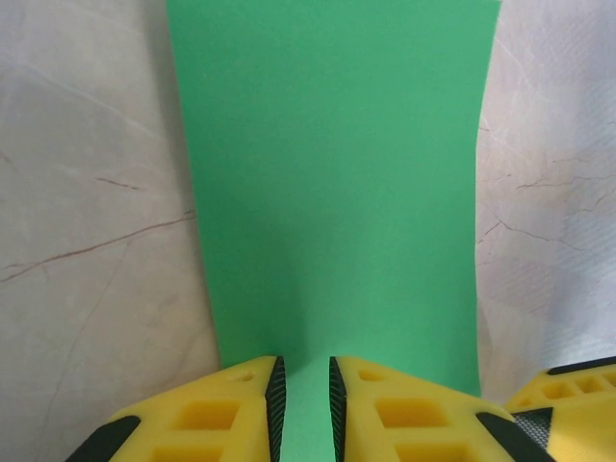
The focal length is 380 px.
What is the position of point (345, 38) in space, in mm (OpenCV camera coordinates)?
(10, -46, 88)

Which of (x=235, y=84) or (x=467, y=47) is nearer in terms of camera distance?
(x=235, y=84)

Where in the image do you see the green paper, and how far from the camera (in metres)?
(337, 192), 0.095 metres

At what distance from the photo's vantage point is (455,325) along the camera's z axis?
0.14 meters

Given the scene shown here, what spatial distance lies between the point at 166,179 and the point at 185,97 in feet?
0.05

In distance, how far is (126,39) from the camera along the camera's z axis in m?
0.06

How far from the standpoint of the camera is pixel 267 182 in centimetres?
8.3

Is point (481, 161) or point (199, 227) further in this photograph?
point (481, 161)

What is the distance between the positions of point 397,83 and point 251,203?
52 millimetres

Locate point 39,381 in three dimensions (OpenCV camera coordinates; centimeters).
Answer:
(-4.5, 2.6, 6.5)

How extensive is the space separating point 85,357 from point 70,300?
1.1cm

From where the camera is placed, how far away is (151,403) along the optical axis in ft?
0.22

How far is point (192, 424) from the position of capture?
2.75 inches

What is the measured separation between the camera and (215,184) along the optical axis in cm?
7.6

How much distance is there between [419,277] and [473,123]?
0.171ft

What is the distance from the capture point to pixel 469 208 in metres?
0.13

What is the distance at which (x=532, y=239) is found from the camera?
160mm
